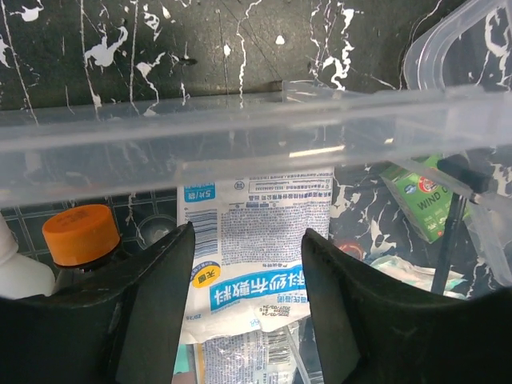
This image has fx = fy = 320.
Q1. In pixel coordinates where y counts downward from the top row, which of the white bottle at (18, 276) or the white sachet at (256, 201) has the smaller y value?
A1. The white sachet

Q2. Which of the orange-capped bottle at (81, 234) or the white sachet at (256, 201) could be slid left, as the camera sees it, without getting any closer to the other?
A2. The orange-capped bottle

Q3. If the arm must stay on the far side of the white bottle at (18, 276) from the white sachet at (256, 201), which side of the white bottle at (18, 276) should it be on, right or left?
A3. Left

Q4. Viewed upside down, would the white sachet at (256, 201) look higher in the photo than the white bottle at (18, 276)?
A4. No

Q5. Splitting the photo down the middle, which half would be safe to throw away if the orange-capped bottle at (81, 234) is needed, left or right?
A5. Right

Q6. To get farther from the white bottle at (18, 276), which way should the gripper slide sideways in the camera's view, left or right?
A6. Right

